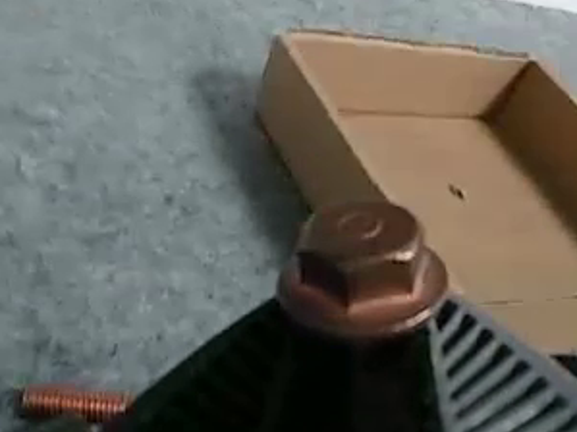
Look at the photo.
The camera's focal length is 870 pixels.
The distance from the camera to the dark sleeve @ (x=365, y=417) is 11.4 centimetres.
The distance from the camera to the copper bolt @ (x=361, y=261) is 10.8 centimetres.
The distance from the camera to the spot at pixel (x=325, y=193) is 33.3 centimetres.
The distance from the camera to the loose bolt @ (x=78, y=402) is 24.1 centimetres.
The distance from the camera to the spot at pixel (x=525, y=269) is 36.3 centimetres.
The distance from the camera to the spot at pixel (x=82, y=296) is 27.7 centimetres.
